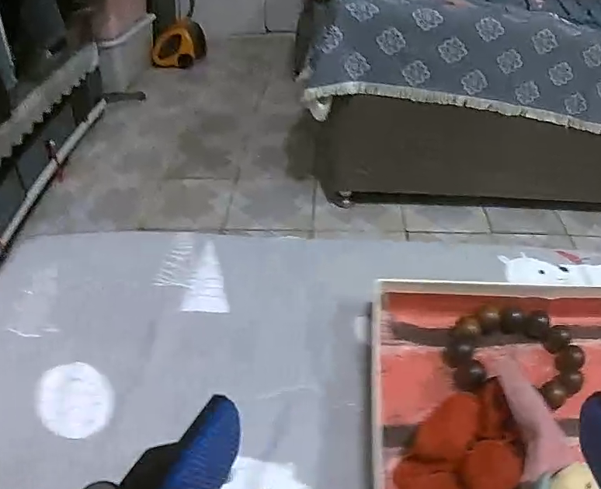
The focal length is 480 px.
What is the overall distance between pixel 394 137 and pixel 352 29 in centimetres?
38.4

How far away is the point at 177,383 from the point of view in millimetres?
300

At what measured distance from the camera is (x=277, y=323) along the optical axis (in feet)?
1.102

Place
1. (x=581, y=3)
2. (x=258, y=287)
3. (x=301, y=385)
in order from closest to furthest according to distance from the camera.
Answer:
(x=301, y=385) < (x=258, y=287) < (x=581, y=3)

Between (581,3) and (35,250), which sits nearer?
(35,250)

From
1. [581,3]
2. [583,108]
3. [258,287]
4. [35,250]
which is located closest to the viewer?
[258,287]

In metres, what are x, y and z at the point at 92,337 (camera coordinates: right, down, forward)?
(-0.157, 0.065, 0.327)

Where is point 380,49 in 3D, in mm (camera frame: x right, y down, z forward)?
(207, -551, 1260)

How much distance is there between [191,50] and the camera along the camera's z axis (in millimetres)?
2728

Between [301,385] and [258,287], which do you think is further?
[258,287]

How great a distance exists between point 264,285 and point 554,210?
162.6 centimetres

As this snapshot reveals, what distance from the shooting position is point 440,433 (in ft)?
0.763

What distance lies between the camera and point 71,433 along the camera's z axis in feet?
0.883

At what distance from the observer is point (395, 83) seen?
1.322 meters

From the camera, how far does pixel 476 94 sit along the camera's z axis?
1323 mm

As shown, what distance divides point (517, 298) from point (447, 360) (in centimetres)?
7.1

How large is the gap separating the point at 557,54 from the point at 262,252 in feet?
4.153

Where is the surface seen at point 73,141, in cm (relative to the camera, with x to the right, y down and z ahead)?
(-108.0, -47.1, 202.4)

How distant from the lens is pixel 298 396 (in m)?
0.291

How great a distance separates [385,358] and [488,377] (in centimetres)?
7.0

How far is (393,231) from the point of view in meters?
1.572

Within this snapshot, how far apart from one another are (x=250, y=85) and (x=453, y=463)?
2541mm
